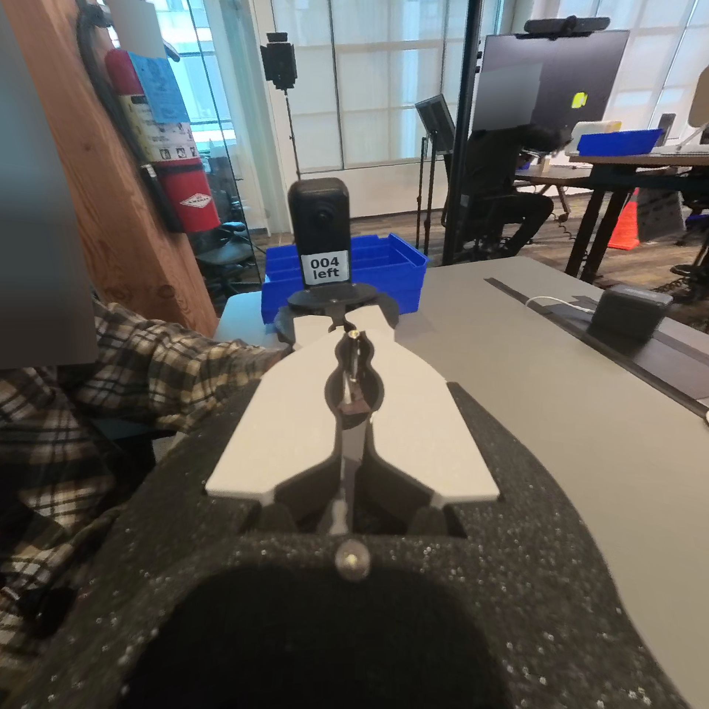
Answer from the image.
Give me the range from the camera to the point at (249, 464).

6.8 cm

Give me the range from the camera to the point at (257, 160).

397.8 cm

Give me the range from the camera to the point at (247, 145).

387.1 cm

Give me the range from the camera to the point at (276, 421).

8.0 cm

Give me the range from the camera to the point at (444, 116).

161.1 cm

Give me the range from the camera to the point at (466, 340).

48.0 cm

